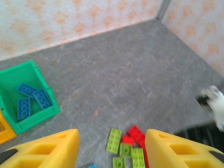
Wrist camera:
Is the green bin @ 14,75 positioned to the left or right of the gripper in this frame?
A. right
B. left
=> B
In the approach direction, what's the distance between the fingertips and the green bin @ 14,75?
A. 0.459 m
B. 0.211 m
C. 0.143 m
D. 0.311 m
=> D
